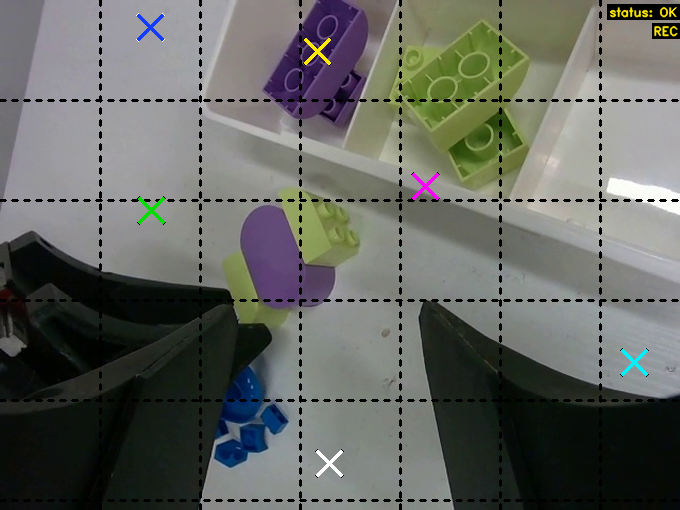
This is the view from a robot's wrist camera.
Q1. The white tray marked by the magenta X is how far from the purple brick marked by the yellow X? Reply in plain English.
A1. Straight-line distance, the purple brick marked by the yellow X to the white tray marked by the magenta X: 11.4 cm.

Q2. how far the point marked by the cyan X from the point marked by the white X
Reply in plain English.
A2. A straight line from the point marked by the cyan X to the point marked by the white X would be 16.9 cm long.

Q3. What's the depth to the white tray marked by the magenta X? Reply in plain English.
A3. In this image, the depth of the white tray marked by the magenta X is roughly 16.5 cm.

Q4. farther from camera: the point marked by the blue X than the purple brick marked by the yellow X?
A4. yes

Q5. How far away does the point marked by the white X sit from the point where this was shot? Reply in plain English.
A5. The camera is separated from the point marked by the white X by 24.9 cm.

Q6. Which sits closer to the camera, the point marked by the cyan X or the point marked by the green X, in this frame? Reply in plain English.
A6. Of the point marked by the cyan X and the point marked by the green X, nearest the camera position is the point marked by the cyan X.

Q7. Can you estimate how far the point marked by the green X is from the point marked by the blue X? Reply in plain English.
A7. The vector from the point marked by the blue X to the point marked by the green X has a length of 16.9 cm.

